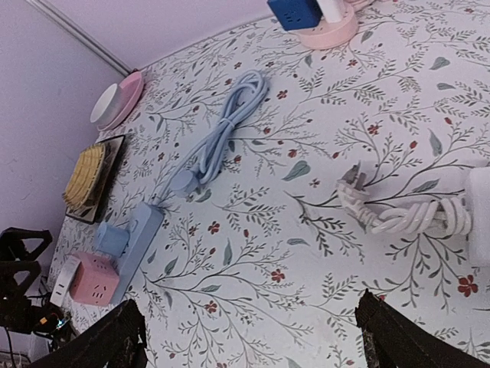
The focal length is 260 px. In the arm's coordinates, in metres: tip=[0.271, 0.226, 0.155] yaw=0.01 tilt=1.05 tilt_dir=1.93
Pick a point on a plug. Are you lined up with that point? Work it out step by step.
Plug: pixel (398, 215)
Going straight down, the gripper lands at: (335, 309)
Error right in the image ≈ 0.070 m
Error up in the image ≈ 0.066 m
Image right, in the arm's axes = (cos(yaw), sin(yaw)) = (cos(0.01), sin(0.01)) = (1.000, 0.010)
Image up, in the arm's axes = (-sin(yaw), cos(yaw)) = (-0.010, 1.000)
Move = error right · image right + error up · image up = 0.070 · (1.000, 0.010) + 0.066 · (-0.010, 1.000) = (0.069, 0.067) m
Target = tip + move = (0.271, 0.226) + (0.069, 0.067) = (0.340, 0.293) m
Distance to move = √(0.069² + 0.067²) = 0.096 m
Lined up (within 0.02 m)? 0.096 ≥ 0.02, so no
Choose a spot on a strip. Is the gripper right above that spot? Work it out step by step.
Strip: pixel (142, 230)
Going straight down, the gripper lands at: (335, 309)
Error right in the image ≈ -0.246 m
Error up in the image ≈ 0.112 m
Image right, in the arm's axes = (cos(yaw), sin(yaw)) = (cos(0.01), sin(0.01)) = (1.000, 0.010)
Image up, in the arm's axes = (-sin(yaw), cos(yaw)) = (-0.010, 1.000)
Move = error right · image right + error up · image up = -0.246 · (1.000, 0.010) + 0.112 · (-0.010, 1.000) = (-0.247, 0.110) m
Target = tip + move = (0.271, 0.226) + (-0.247, 0.110) = (0.024, 0.336) m
Distance to move = √((-0.247)² + 0.110²) = 0.270 m
Lined up (within 0.02 m)? 0.270 ≥ 0.02, so no
